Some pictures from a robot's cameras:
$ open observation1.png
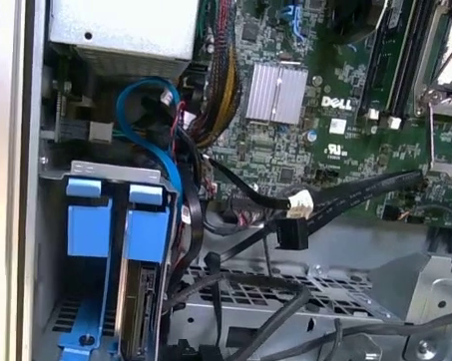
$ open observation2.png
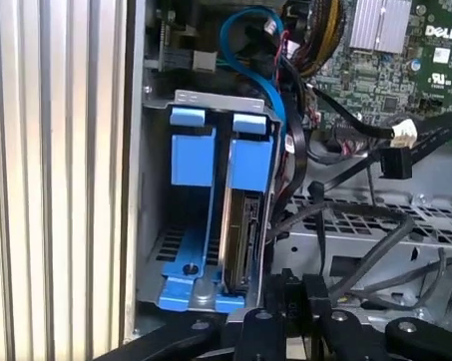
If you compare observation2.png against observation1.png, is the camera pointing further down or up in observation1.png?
Up.
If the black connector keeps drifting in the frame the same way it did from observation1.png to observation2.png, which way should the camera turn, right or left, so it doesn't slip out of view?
Right.
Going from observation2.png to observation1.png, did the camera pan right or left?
Right.
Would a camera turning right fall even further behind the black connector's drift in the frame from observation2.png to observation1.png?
Yes.
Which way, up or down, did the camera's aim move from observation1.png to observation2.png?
Down.
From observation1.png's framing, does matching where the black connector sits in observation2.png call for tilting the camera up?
No.
